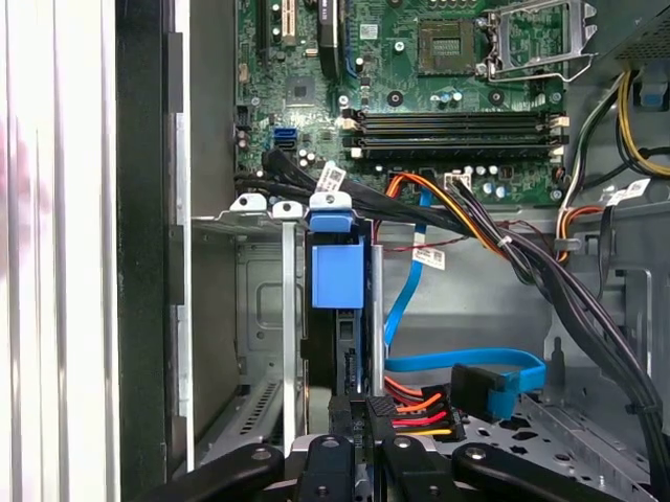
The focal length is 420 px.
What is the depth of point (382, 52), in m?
0.31
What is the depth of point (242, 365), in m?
0.33
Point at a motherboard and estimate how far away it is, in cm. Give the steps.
Location: (375, 88)
Opposite edges: (237, 103), (563, 103)
Size in the image = 563 - 237 = 326 px
Actual size ≈ 24.4 cm
Depth = focal length * actual size / size in the image = 420 * 24.4 / 326 = 31.4 cm
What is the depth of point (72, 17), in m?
0.34
